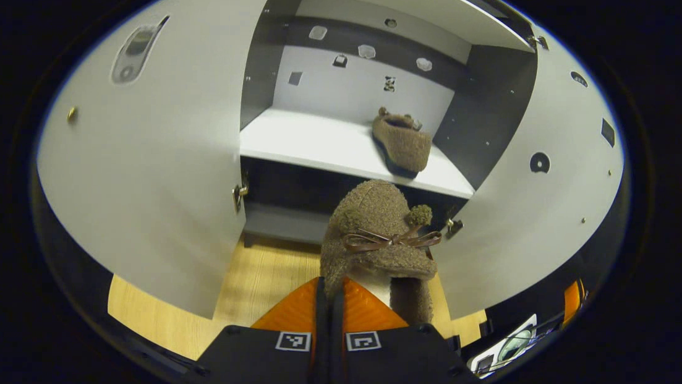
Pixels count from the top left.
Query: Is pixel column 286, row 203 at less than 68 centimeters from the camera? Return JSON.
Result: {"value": true}
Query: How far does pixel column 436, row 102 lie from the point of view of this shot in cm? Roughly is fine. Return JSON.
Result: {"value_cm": 49}
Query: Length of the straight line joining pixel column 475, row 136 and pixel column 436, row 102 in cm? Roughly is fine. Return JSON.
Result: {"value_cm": 16}
